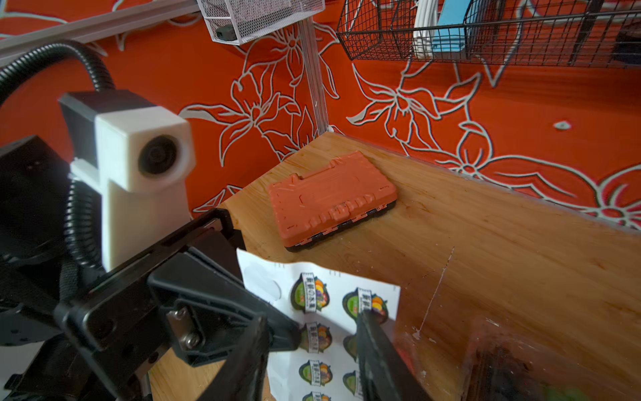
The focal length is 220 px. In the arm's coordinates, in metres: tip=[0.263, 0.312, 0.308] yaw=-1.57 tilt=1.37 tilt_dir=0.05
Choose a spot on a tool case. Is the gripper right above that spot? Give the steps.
Tool case: at (330, 201)
Spot straight below the gripper: (323, 340)
Offset right in the image ≈ -0.016 m (measured in the arm's xy plane; from this camera angle, the point appears right of the landing spot)
Offset up in the image ≈ 0.337 m
Image right, in the arm's axes = (cos(yaw), sin(yaw)) = (cos(-1.57), sin(-1.57)) = (0.001, -1.000)
Image up, in the arm's axes = (-sin(yaw), cos(yaw)) = (1.000, 0.001)
Move = offset right * image right + offset up * image up = -0.016 * (0.001, -1.000) + 0.337 * (1.000, 0.001) = (0.337, 0.016) m
Goal = tip + move = (0.263, 0.312) + (0.337, 0.016) = (0.600, 0.328) m
Distance to move = sqrt(0.337^2 + 0.016^2) = 0.337 m
Lined up (within 0.02 m)? 0.337 >= 0.02, so no
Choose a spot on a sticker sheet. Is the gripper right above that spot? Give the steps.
Sticker sheet: at (285, 368)
Spot straight below the gripper: (323, 340)
Offset right in the image ≈ -0.025 m
Offset up in the image ≈ -0.003 m
Image right, in the arm's axes = (cos(yaw), sin(yaw)) = (cos(-1.57), sin(-1.57)) = (0.001, -1.000)
Image up, in the arm's axes = (-sin(yaw), cos(yaw)) = (1.000, 0.001)
Move = offset right * image right + offset up * image up = -0.025 * (0.001, -1.000) + (-0.003) * (1.000, 0.001) = (-0.003, 0.025) m
Goal = tip + move = (0.263, 0.312) + (-0.003, 0.025) = (0.260, 0.337) m
Distance to move = sqrt((-0.003)^2 + 0.025^2) = 0.025 m
Lined up (within 0.02 m)? 0.025 >= 0.02, so no
